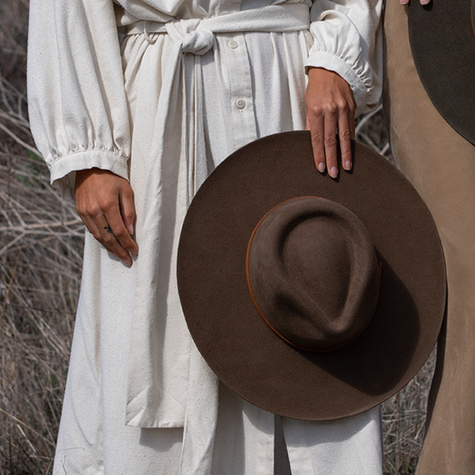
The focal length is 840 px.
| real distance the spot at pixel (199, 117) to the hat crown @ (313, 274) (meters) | 0.30 |
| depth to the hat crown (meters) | 1.13 |
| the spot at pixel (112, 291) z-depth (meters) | 1.25 |
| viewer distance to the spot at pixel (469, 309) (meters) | 1.22 |
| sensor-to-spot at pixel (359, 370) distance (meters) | 1.22 |
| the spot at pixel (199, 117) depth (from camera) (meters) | 1.24 |
